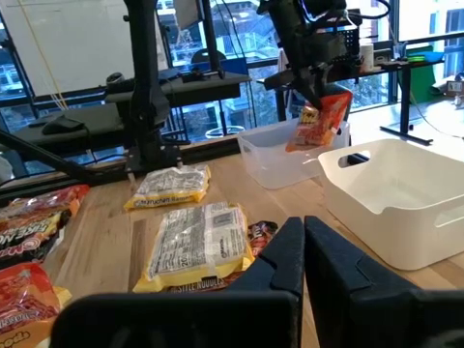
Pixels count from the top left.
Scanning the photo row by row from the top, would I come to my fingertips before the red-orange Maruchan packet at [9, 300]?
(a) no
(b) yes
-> b
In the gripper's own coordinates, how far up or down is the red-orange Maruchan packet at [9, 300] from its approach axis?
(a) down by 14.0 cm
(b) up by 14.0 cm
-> a
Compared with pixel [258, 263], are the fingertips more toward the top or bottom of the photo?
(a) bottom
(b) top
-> b
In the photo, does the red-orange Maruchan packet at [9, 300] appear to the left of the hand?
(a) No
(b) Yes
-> b
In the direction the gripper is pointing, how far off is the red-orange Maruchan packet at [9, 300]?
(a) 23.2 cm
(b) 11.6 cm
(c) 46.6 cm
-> b
